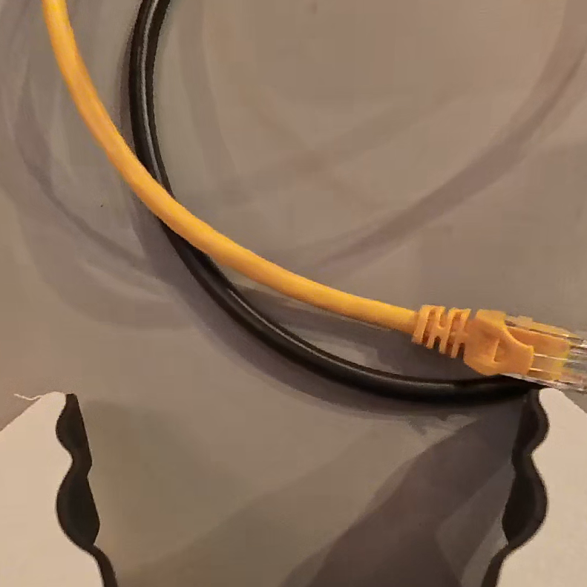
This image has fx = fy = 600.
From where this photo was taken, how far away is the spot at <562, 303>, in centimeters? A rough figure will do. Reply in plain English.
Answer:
The depth of the spot at <562, 303> is 15 centimetres.
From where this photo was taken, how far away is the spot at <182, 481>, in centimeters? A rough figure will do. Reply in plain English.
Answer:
The depth of the spot at <182, 481> is 14 centimetres.
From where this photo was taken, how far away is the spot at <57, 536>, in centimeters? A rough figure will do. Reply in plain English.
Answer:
The depth of the spot at <57, 536> is 8 centimetres.
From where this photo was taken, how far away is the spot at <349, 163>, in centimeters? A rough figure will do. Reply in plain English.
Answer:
The depth of the spot at <349, 163> is 16 centimetres.
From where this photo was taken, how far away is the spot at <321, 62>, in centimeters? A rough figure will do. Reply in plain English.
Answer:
The depth of the spot at <321, 62> is 17 centimetres.
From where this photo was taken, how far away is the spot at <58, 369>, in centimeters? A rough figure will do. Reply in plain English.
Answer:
The depth of the spot at <58, 369> is 15 centimetres.
